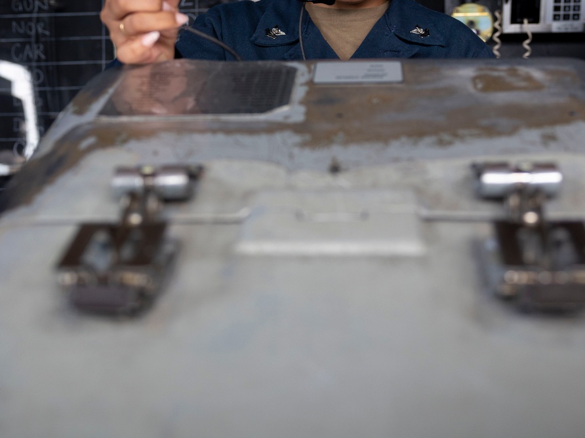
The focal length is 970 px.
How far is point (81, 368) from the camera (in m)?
0.642
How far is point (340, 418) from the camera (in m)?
0.623
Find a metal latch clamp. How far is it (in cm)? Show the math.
Position in the image: (537, 243)
Edges: (498, 164), (570, 311)
Size in the image = sqrt((570 - 498)^2 + (311 - 164)^2) = 164 px
Physical size: about 11.1 cm
Depth = focal length * physical size / size in the image = 970 * 11.1 / 164 = 65.7 cm
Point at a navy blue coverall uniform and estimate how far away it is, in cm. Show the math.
Position in the image: (282, 31)
Edges: (182, 31), (488, 48)
Size in the image = sqrt((488 - 182)^2 + (48 - 31)^2) = 306 px
Physical size: about 40.7 cm
Depth = focal length * physical size / size in the image = 970 * 40.7 / 306 = 129.0 cm
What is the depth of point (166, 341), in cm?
64.5
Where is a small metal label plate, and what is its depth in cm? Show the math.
Position in the image: (358, 72)
Edges: (314, 72), (402, 71)
Size in the image = sqrt((402 - 314)^2 + (72 - 71)^2) = 88 px
Physical size: about 7.6 cm
Depth = focal length * physical size / size in the image = 970 * 7.6 / 88 = 83.8 cm
